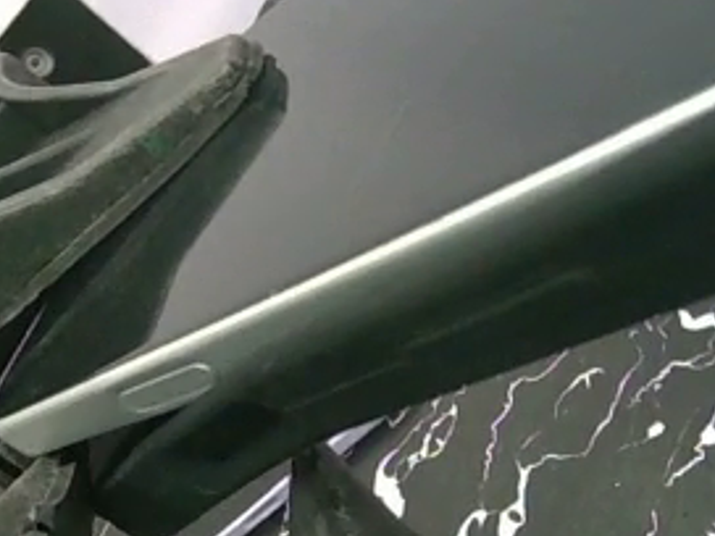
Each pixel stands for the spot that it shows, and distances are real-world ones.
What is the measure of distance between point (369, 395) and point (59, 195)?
6.1 centimetres

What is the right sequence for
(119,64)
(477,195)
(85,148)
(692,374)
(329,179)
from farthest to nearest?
(692,374) → (119,64) → (85,148) → (329,179) → (477,195)

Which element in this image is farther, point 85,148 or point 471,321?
point 85,148

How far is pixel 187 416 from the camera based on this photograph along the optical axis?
0.358ft

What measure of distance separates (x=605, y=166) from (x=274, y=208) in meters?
0.045

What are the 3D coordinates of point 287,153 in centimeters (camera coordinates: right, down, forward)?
(-0.8, -1.3, 12.1)

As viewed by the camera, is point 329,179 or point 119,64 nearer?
point 329,179

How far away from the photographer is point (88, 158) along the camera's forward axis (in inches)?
5.63

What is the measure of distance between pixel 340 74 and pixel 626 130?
55mm

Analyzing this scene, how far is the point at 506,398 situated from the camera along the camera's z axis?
46.5 cm

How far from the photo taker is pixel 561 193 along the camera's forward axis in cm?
7.7

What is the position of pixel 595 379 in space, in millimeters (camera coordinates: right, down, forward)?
(98, 47, 447)

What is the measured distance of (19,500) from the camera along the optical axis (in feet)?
0.371

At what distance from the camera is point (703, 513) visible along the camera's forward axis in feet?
1.295

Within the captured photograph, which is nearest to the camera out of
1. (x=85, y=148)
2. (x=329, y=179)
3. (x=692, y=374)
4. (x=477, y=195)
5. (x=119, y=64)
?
(x=477, y=195)

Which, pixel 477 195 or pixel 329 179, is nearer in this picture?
pixel 477 195

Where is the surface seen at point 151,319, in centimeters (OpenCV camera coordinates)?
(-2.4, 0.6, 11.7)

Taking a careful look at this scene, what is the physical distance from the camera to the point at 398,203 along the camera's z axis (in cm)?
9.1

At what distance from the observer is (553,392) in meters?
0.455

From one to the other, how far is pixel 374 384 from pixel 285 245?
0.017 meters

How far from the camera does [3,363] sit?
0.155 m

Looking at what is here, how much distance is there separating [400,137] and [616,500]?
34.6cm
